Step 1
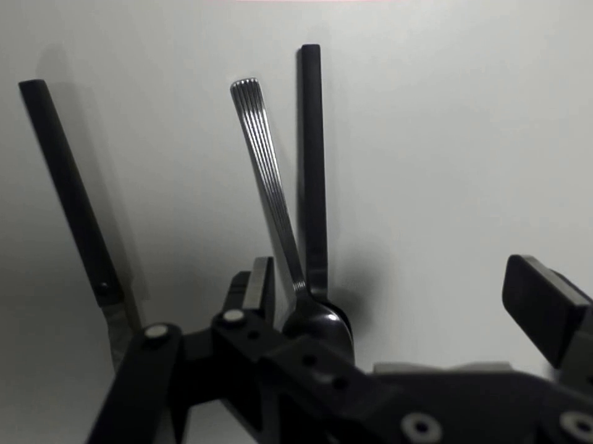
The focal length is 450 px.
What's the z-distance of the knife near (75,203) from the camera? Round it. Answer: 9 inches
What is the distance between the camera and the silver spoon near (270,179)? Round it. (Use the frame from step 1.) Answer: 9 inches
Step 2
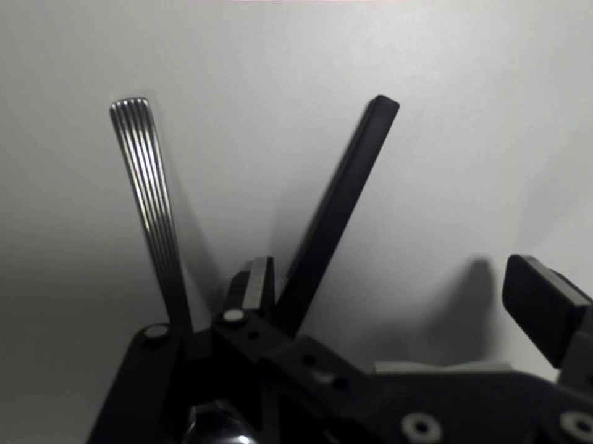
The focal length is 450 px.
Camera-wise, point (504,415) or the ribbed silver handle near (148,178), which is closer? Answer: Point (504,415)
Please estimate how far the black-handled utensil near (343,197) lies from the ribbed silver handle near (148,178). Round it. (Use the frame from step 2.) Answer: 3 inches
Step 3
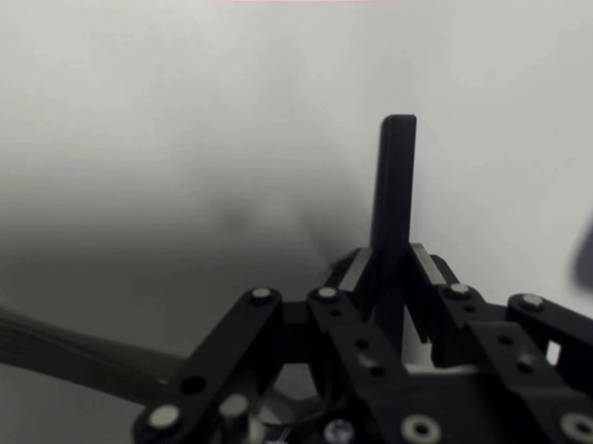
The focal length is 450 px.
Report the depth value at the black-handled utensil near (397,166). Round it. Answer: 6 inches
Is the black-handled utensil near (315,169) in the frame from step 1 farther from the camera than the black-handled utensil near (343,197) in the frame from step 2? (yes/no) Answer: Yes
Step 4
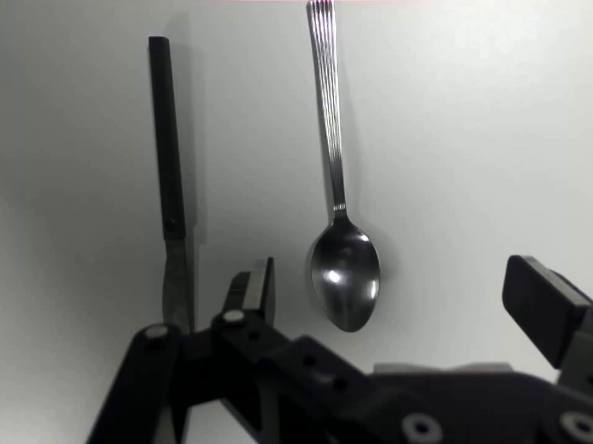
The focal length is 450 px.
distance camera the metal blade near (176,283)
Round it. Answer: 11 inches
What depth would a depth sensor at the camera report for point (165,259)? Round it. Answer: 11 inches
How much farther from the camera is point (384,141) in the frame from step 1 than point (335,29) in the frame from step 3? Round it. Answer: 4 inches
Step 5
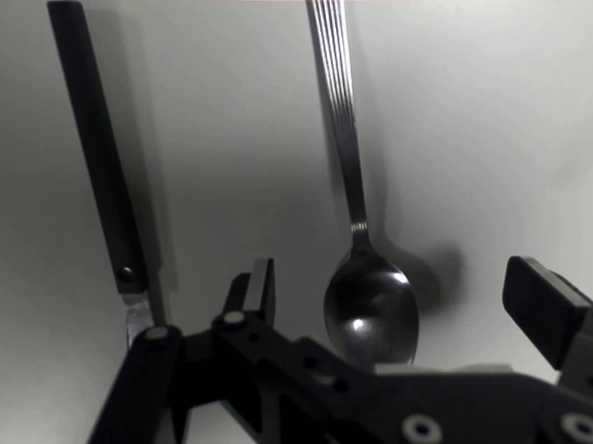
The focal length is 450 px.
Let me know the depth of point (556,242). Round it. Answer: 8 inches
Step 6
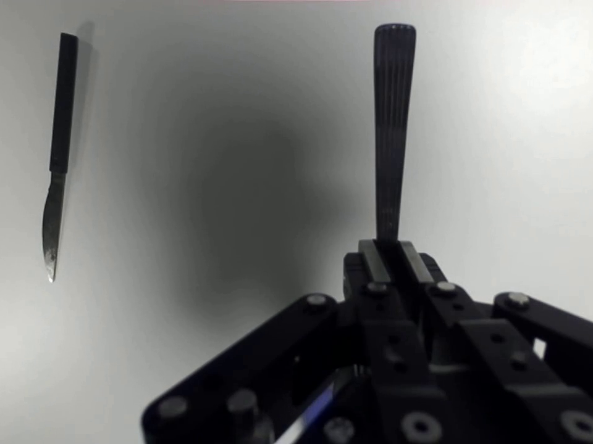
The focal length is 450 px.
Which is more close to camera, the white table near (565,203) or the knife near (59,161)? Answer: The white table
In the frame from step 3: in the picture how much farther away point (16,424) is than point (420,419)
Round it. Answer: 3 inches
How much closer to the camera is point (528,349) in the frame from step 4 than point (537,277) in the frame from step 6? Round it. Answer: 2 inches
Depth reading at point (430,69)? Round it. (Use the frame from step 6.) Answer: 12 inches
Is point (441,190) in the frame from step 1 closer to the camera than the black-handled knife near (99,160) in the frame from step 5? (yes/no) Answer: No
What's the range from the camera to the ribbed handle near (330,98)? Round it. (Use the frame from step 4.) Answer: 10 inches
